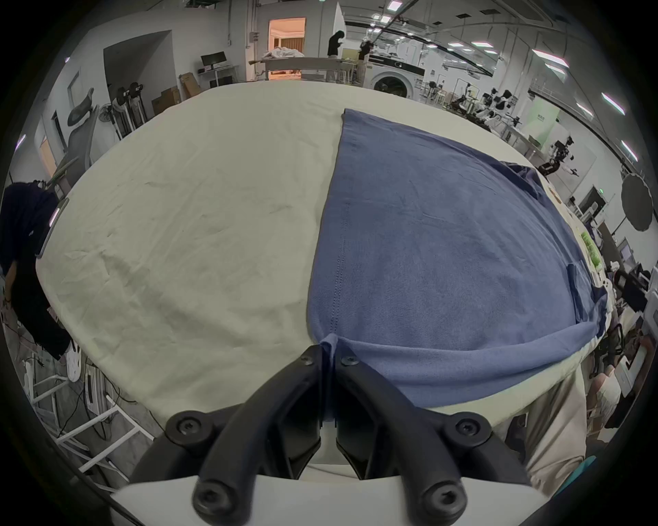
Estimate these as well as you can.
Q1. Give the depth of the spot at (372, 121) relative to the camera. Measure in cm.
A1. ~29.2cm

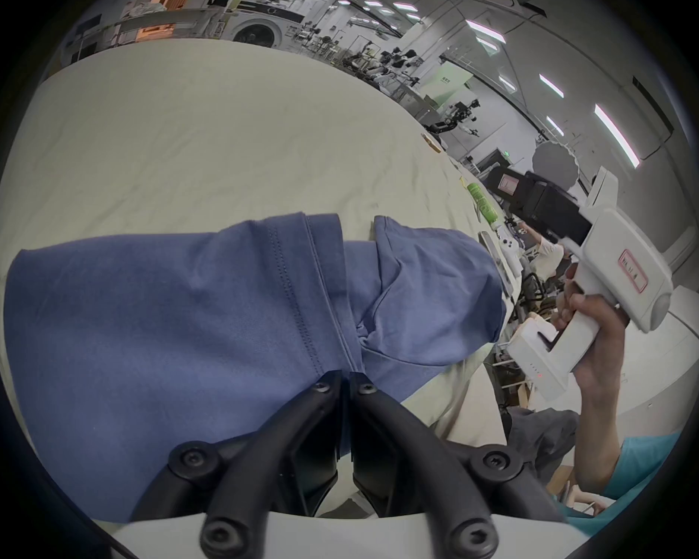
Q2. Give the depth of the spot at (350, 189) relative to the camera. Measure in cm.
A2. ~20.9cm

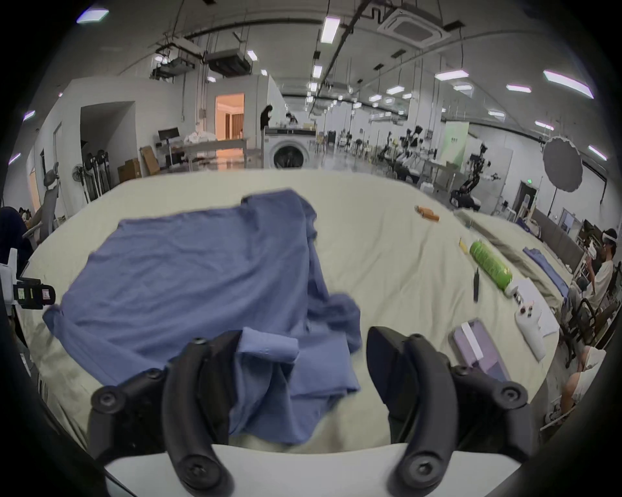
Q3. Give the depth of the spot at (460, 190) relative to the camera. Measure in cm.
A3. ~297.0cm

